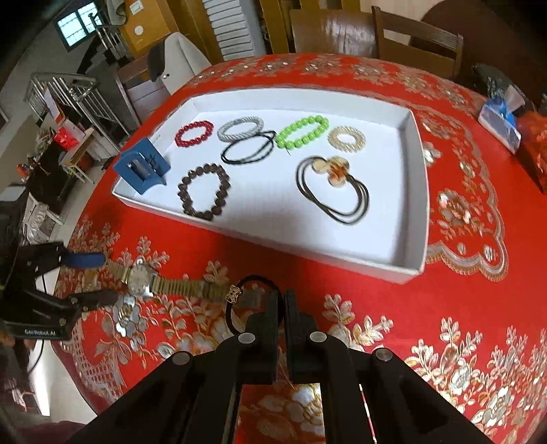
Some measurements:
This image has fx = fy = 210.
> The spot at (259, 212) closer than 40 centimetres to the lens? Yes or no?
Yes.
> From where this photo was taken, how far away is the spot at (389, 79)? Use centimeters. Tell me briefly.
Around 27.8 centimetres.
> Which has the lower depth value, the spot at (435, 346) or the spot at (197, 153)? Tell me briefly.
The spot at (435, 346) is the nearer one.
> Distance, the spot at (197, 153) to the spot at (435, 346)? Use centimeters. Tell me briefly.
Around 32.9 centimetres.
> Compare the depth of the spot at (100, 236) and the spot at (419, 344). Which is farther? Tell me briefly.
The spot at (100, 236) is more distant.
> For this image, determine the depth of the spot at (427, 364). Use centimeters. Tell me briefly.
Maybe 11.1 centimetres.
